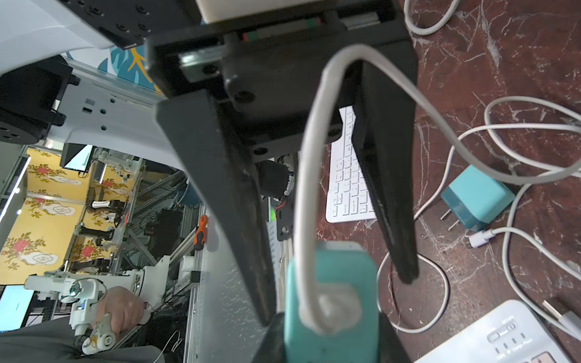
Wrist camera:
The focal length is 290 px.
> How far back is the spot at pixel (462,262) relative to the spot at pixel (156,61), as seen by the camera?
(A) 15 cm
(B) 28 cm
(A) 15 cm
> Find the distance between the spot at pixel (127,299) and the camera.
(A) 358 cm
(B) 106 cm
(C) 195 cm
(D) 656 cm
(B) 106 cm
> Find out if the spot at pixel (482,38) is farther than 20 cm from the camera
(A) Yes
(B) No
(A) Yes
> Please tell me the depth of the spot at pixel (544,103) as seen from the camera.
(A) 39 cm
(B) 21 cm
(B) 21 cm
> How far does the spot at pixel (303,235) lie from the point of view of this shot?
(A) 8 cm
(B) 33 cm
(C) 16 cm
(A) 8 cm
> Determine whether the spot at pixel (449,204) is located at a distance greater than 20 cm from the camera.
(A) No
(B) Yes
(B) Yes
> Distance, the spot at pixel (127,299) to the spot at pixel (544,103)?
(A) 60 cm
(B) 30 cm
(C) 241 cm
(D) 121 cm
(D) 121 cm
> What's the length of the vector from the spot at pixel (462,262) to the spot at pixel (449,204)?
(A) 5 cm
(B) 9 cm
(A) 5 cm
